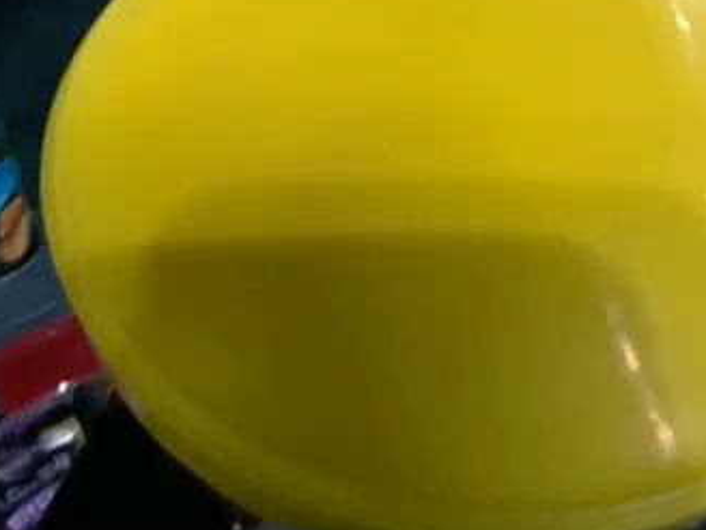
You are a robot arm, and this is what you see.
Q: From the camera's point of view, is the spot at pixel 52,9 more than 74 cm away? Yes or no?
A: No
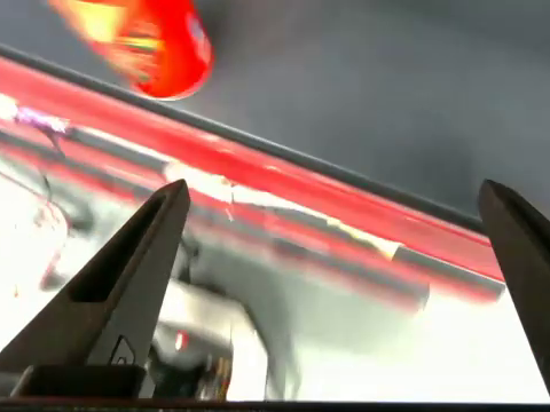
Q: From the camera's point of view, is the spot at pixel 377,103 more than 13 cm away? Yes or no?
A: Yes
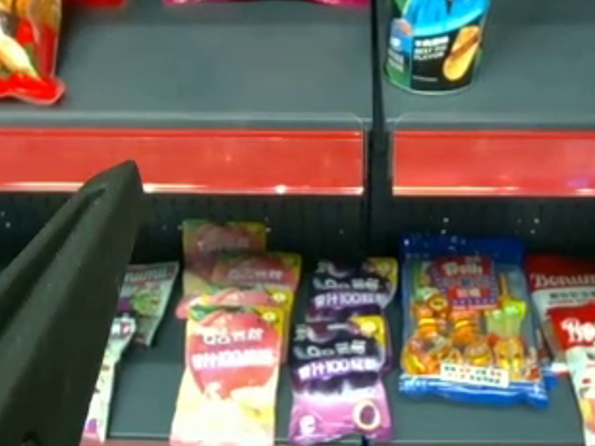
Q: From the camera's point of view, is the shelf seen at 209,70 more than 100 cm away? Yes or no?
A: No
